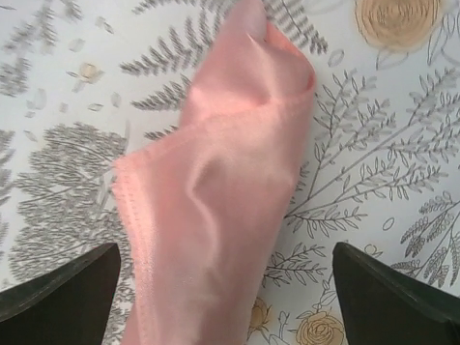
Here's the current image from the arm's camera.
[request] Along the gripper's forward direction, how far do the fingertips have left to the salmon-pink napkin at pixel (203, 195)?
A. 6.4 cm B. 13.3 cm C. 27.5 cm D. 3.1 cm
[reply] D
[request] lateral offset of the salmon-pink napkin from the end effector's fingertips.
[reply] Left 1.0 cm
